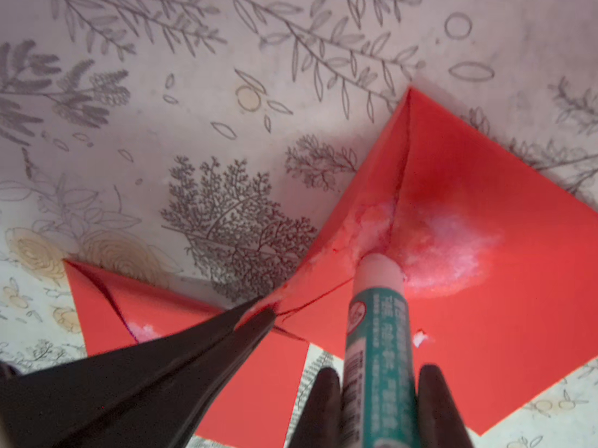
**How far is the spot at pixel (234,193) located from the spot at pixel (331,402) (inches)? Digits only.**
3.2

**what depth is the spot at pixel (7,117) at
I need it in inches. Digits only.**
5.7

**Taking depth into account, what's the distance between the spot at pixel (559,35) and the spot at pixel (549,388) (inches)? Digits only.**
5.2

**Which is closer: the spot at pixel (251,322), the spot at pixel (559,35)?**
spot at pixel (559,35)

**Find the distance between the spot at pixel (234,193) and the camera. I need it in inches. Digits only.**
5.6

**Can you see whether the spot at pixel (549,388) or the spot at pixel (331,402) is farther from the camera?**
spot at pixel (549,388)

